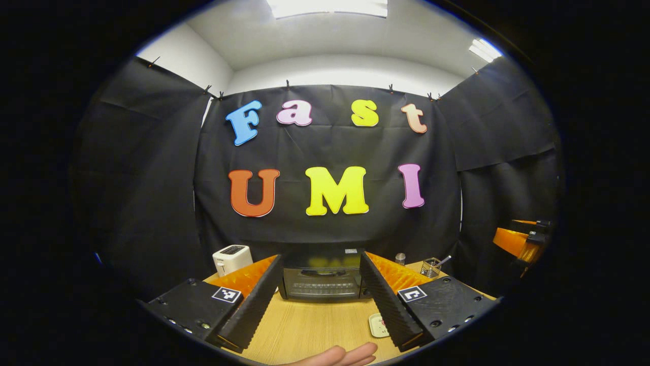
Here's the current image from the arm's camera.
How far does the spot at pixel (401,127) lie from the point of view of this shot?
0.861 m
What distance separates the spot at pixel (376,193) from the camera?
0.818 m
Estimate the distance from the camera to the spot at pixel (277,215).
0.796 m
